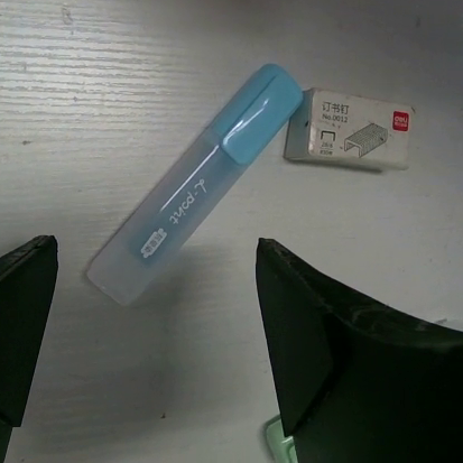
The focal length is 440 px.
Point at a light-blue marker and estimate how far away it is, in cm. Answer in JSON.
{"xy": [149, 239], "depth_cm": 18.6}
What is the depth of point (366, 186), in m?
0.21
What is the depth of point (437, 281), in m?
0.23
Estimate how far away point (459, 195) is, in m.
0.23
